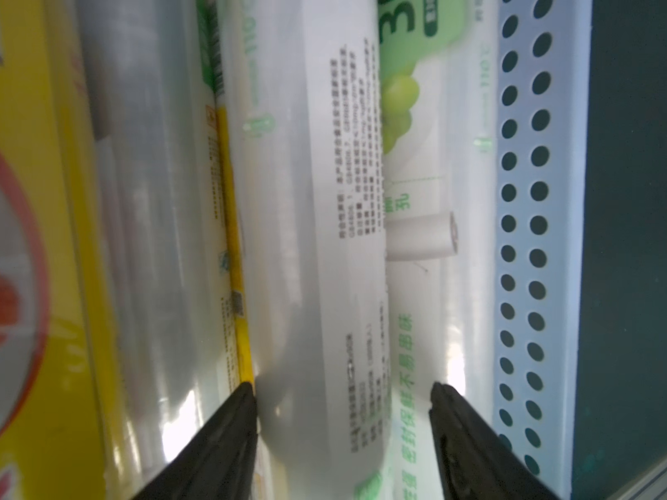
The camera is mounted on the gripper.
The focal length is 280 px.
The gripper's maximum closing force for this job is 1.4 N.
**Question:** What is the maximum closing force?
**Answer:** The maximum closing force is 1.4 N.

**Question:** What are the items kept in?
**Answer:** They are in a light-coloured plastic basket with round holes along its side.

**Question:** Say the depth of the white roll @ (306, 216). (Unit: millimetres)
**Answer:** I'd say 72 mm.

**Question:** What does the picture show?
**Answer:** It shows a close-up of plastic-wrapped white and green packages and a yellow package packed together in a perforated basket, with two dark gripper tips at the bottom.

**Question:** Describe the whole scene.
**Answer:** Several clear and white plastic packages with green and black Chinese printing stand close together in a light basket with a perforated side. A bright yellow package is on the left, and a dark surface lies outside the basket on the right. Two dark gripper tips reach in from the bottom edge.

